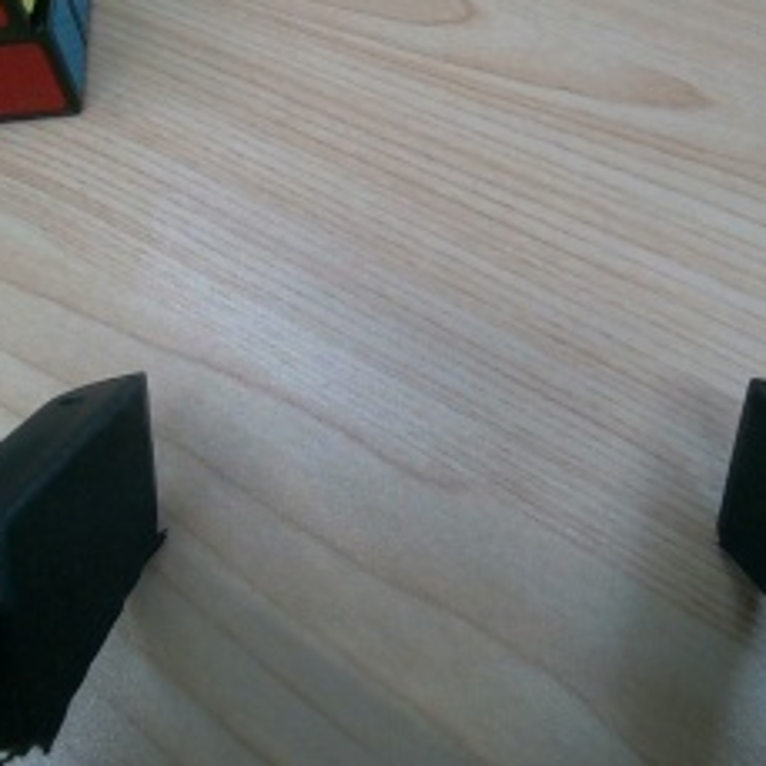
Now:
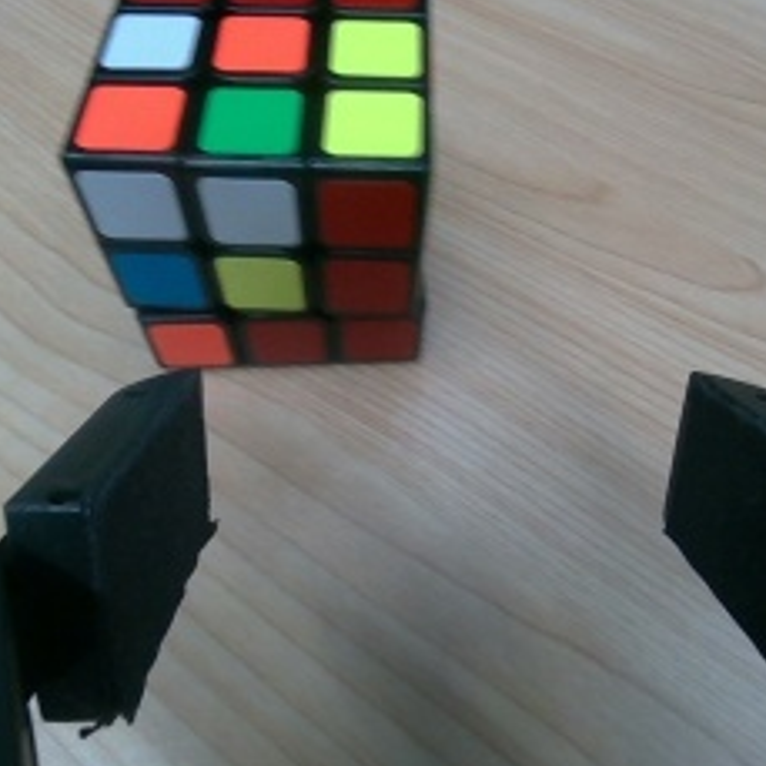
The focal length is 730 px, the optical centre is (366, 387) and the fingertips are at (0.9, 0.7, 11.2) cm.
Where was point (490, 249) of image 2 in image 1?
[174, 5]
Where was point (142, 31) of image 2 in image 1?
out of view
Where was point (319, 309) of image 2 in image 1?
out of view
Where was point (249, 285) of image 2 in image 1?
out of view
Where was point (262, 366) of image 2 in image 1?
out of view
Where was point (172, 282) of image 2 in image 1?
out of view
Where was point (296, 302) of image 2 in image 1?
out of view
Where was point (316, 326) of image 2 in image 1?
out of view
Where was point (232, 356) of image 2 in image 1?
out of view
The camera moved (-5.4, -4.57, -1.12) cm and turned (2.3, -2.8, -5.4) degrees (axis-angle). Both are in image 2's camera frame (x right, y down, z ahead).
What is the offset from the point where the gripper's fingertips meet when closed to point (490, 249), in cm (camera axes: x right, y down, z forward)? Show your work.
In image 1: (174, 5)
Lens distortion: small
Without the rotation = (174, 5) rotated by (-2.3, 2.8, 5.4) degrees = (249, 31)
Shift in x = 249 - 490 = -241 px
Pixels from centre = 249 - 366 = -117 px
Depth = (focal length * move right - pixels from centre * move ahead) / shift = (730 * (-5.4) - (-117) * (-1.12)) / (-241) = (-3942 - 131.04) / (-241) = -4073.04 / (-241) = 16.9 cm
Right of the camera = (x - centre x) * depth / focal length = (490 - 366) * 16.9 / 730 = 2.9 cm
Down from the camera = (y - centre y) * depth / focal length = (249 - 387) * 16.9 / 730 = -3.2 cm
From the fingertips = (right, down, depth) - fingertips = (2.9, -3.2, 16.9) - (0.9, 0.7, 11.2) = (2.0, -3.9, 5.7) cm
Between the fingers? no
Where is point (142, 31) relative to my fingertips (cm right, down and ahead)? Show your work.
In image 1: out of view, so can't triangulate
Depth by eye ≈ 12.2 cm
Right of the camera = (x - centre x) * depth / focal length = (142 - 366) * 12.2 / 730 = -3.7 cm
Down from the camera = (y - centre y) * depth / focal length = (31 - 387) * 12.2 / 730 = -5.9 cm
From the fingertips = (right, down, depth) - fingertips = (-3.7, -5.9, 12.2) - (0.9, 0.7, 11.2) = (-4.6, -6.6, 1.0) cm
Between the fingers? no
